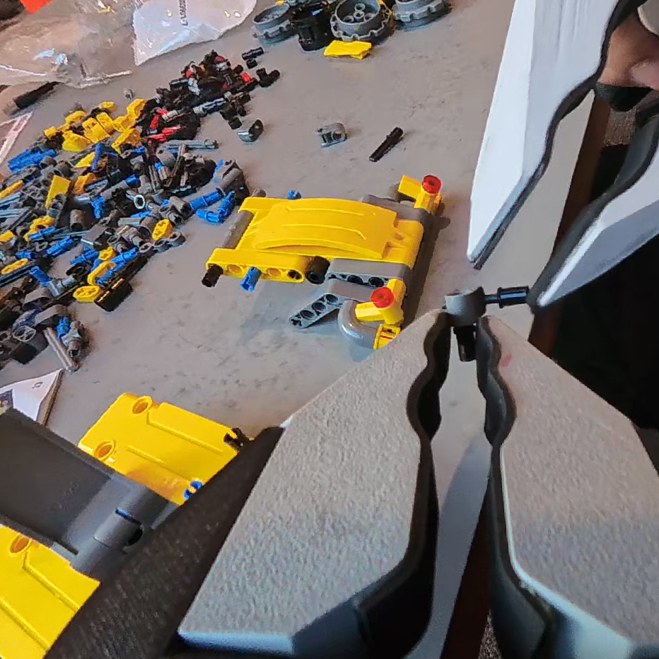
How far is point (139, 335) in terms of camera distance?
28.5cm

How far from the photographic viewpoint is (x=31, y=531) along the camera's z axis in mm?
165

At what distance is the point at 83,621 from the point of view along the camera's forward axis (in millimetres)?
72

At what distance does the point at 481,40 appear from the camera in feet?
1.136

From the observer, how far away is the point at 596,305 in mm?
287

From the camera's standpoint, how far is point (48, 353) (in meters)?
0.305

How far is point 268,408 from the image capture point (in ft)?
0.718

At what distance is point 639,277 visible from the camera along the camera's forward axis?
0.299 meters

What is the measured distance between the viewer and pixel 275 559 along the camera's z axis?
2.94 inches

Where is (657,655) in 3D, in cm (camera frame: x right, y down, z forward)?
(3.6, 3.6, 5.3)
